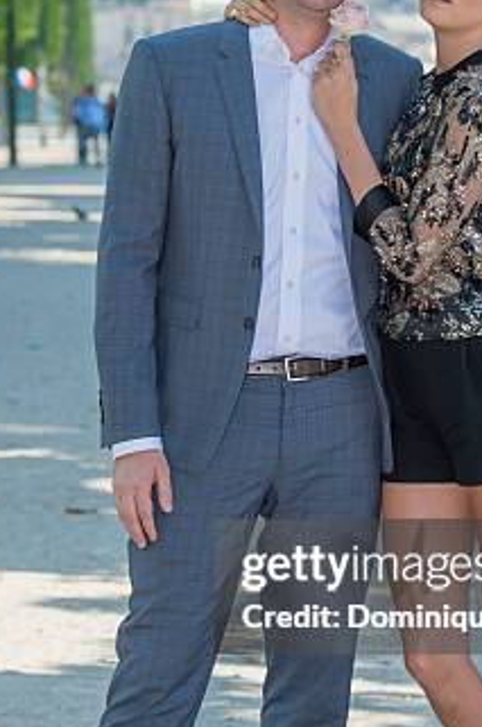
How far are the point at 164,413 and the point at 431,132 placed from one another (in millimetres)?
593

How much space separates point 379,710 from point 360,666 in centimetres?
69

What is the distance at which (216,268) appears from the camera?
16.7ft

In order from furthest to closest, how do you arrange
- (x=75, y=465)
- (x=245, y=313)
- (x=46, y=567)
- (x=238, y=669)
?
(x=75, y=465), (x=46, y=567), (x=238, y=669), (x=245, y=313)

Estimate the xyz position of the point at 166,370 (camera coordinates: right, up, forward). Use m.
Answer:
(-0.11, -0.01, 5.11)

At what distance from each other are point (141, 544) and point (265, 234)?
51cm

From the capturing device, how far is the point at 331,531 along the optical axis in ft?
16.8

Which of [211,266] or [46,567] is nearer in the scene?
[211,266]

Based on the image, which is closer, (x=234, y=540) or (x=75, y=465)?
(x=234, y=540)

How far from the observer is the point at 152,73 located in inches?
201

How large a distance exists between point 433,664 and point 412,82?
3.02 feet

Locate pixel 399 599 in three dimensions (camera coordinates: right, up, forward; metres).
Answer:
(0.25, -0.37, 5.18)

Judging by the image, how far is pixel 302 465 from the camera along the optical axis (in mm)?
5097

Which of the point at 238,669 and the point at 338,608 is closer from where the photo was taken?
the point at 338,608

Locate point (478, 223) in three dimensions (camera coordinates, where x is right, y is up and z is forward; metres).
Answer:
(0.36, 0.21, 5.02)

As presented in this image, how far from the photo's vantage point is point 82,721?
750 centimetres

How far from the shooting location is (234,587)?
5159mm

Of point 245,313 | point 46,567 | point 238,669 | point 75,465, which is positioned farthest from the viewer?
point 75,465

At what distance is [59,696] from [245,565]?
104 inches

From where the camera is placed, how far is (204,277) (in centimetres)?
509

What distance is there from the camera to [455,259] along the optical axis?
5.01 m

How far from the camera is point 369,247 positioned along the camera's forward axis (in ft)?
16.9

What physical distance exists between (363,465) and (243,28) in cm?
71
